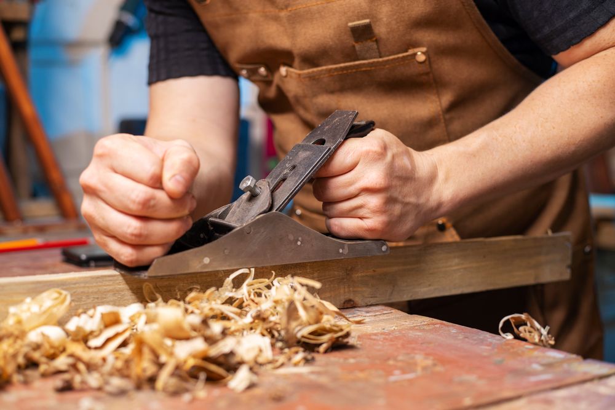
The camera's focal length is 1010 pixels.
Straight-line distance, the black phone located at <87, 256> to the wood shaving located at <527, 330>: 496 millimetres.
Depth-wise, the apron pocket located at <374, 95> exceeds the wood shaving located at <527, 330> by 261 millimetres.
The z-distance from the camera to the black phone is 1118 millimetres.
